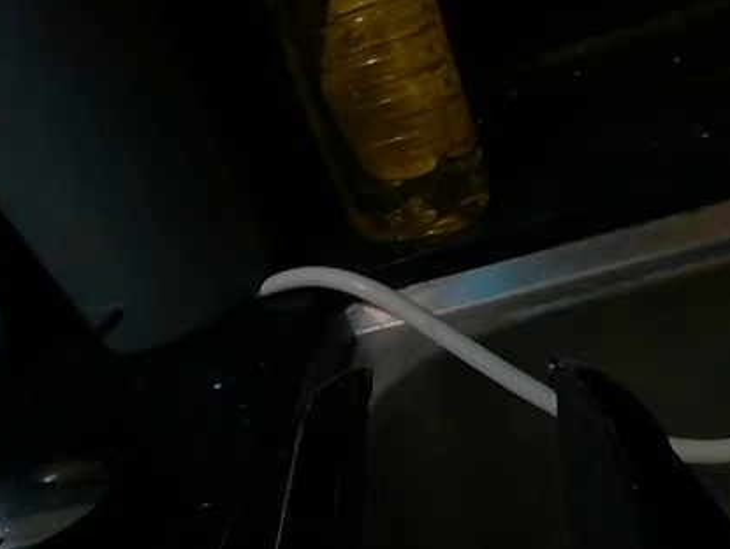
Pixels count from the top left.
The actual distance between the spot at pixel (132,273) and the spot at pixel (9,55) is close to 10.7 centimeters.
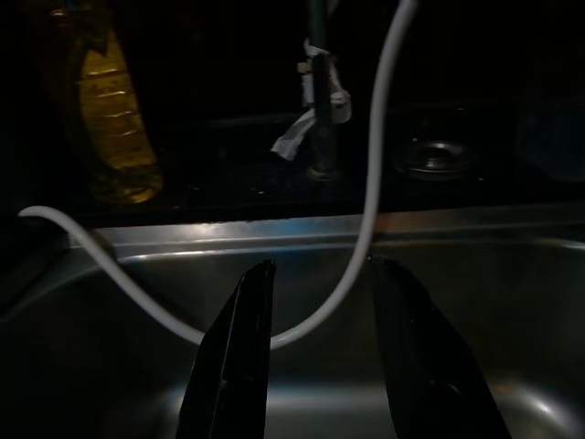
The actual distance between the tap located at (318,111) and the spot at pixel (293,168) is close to 9.8 centimeters.
